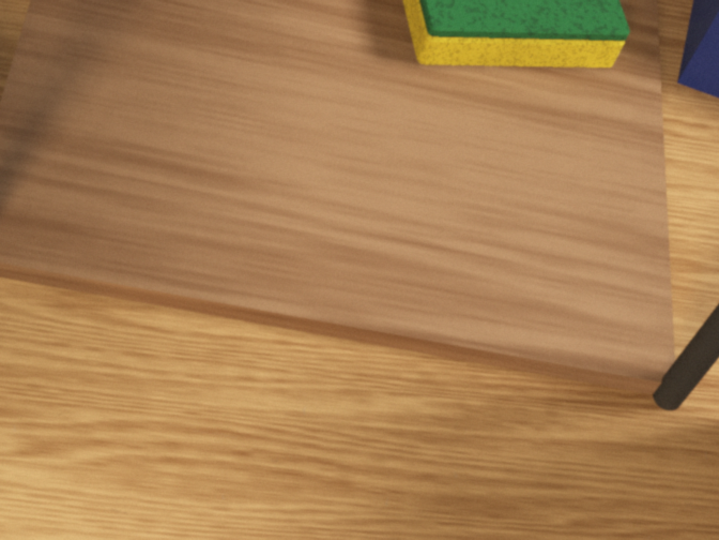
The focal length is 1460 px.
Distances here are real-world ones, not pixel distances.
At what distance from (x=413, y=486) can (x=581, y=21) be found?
22.9 centimetres

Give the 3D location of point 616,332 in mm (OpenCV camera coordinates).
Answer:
(103, 25, 582)

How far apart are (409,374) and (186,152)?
126 mm

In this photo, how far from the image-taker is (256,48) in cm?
62.5

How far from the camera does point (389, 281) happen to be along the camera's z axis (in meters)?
0.573

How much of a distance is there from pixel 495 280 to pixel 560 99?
0.351 ft

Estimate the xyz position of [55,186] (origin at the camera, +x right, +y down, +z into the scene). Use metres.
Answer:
(-0.116, -0.032, 0.565)

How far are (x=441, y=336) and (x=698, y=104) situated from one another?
19.8cm

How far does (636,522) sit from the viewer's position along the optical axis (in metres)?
0.547

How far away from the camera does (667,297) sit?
59.7 centimetres

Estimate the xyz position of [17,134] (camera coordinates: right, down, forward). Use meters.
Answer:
(-0.133, -0.053, 0.574)

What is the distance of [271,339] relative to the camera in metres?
0.558

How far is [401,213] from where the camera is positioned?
59.2cm

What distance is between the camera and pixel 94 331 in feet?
1.786

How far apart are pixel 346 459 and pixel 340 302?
0.062 m

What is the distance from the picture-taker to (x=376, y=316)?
1.844ft

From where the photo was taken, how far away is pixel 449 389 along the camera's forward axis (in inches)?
22.14

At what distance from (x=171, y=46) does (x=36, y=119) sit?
69mm
